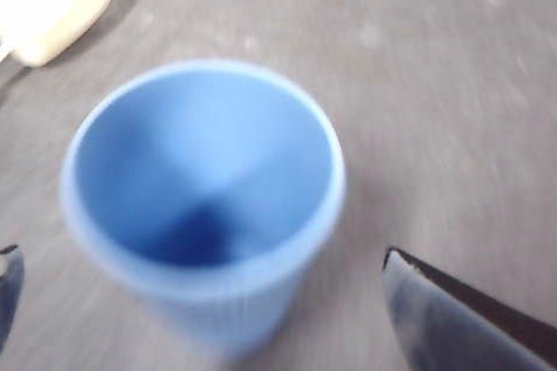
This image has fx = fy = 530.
The estimated width of the blue cup is 80 mm.
